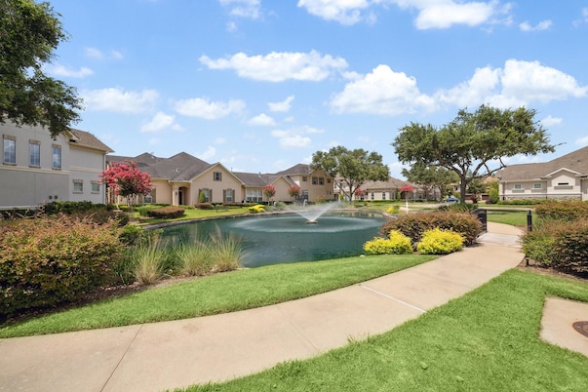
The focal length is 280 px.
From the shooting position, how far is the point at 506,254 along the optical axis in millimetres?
8130

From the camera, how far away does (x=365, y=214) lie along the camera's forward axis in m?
32.1

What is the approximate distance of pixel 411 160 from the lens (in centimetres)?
2696

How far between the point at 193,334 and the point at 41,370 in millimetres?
1504

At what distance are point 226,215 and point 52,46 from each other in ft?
61.2

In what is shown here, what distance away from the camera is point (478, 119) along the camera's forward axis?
26519mm

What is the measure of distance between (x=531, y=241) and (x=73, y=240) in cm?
1059

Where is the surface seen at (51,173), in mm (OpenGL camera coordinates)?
(-18617, 1763, -21492)

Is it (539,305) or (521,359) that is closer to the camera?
(521,359)

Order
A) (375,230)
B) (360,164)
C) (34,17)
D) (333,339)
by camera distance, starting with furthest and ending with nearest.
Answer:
1. (360,164)
2. (375,230)
3. (34,17)
4. (333,339)

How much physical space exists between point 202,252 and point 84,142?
2445 cm

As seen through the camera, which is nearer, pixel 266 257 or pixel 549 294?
pixel 549 294

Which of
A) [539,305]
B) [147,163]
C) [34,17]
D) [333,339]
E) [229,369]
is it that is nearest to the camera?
[229,369]

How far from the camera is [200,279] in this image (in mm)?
6465

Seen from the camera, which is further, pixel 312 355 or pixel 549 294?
pixel 549 294

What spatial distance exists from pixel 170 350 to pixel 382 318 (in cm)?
280

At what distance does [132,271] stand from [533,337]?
7274 millimetres

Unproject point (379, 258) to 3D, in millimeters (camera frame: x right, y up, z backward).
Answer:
(2327, -1706, -7778)

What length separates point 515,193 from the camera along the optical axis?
41.6m

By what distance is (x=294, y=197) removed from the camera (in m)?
47.7

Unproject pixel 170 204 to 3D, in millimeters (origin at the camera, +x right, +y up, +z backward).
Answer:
(-15394, -1017, -35076)

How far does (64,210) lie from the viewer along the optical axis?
1745cm

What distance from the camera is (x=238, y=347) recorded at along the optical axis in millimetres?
3301
